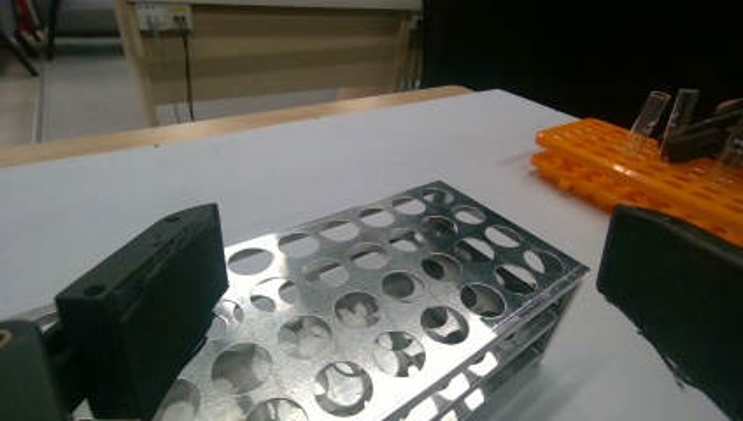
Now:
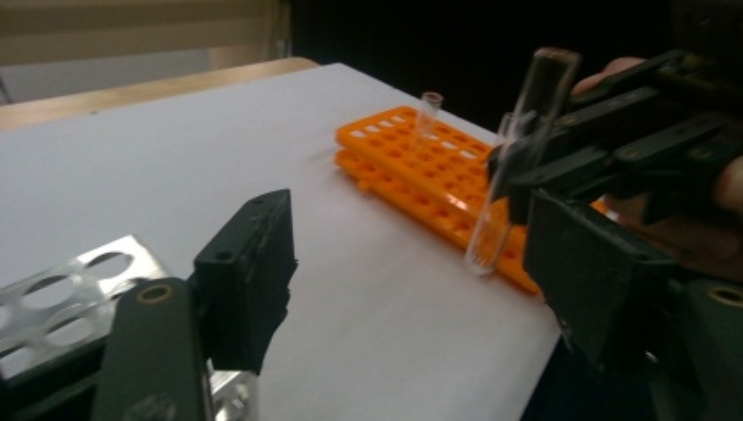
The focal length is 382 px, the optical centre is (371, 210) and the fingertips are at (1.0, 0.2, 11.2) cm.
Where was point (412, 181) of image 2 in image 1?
[627, 177]
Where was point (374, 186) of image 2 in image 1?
[575, 185]
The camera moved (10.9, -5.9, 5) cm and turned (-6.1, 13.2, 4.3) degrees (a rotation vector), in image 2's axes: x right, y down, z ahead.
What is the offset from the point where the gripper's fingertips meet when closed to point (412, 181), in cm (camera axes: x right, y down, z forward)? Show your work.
In image 1: (627, 177)
Lens distortion: small
Corrected for the turn = (627, 177) rotated by (6.1, -13.2, -4.3) degrees = (514, 127)
Disparity in x = 514 - 412 = 102 px
Pixels from centre = 514 - 371 = 143 px
Depth = (focal length · move right - pixels from centre · move ahead) / disparity = (382 · 10.9 - 143 · 5) / 102 = (4163.8 - 715) / 102 = 3448.8 / 102 = 33.8 cm
Right of the camera = (x - centre x) · depth / focal length = (412 - 371) · 33.8 / 382 = 3.6 cm
Down from the camera = (y - centre y) · depth / focal length = (181 - 210) · 33.8 / 382 = -2.6 cm
From the fingertips = (right, down, depth) - fingertips = (3.6, -2.6, 33.8) - (1.0, 0.2, 11.2) = (2.6, -2.8, 22.6) cm
If I closed now, would that point be between the fingertips? no
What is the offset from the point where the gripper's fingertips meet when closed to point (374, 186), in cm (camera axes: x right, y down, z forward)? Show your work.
In image 1: (575, 185)
Lens distortion: small
Corrected for the turn = (575, 185) rotated by (6.1, -13.2, -4.3) degrees = (471, 137)
Disparity in x = 471 - 374 = 97 px
Pixels from centre = 471 - 371 = 100 px
Depth = (focal length · move right - pixels from centre · move ahead) / disparity = (382 · 10.9 - 100 · 5) / 97 = (4163.8 - 500) / 97 = 3663.8 / 97 = 37.8 cm
Right of the camera = (x - centre x) · depth / focal length = (374 - 371) · 37.8 / 382 = 0.3 cm
Down from the camera = (y - centre y) · depth / focal length = (186 - 210) · 37.8 / 382 = -2.4 cm
From the fingertips = (right, down, depth) - fingertips = (0.3, -2.4, 37.8) - (1.0, 0.2, 11.2) = (-0.7, -2.6, 26.6) cm
If I closed now, would that point be between the fingertips? no
